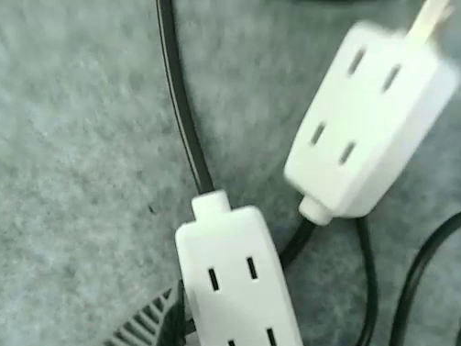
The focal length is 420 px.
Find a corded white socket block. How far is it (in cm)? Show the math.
Pixel: (239, 300)
Opposite edges: (188, 297), (281, 271)
Size in pixels = sqrt((281 - 188)**2 + (297 - 271)**2) = 97 px
Physical size ~ 2.7 cm
Distance from the camera = focal length * physical size / size in pixels = 420 * 2.7 / 97 = 11.7 cm
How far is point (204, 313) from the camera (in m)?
0.116
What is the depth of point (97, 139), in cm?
12.9
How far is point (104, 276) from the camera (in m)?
0.131
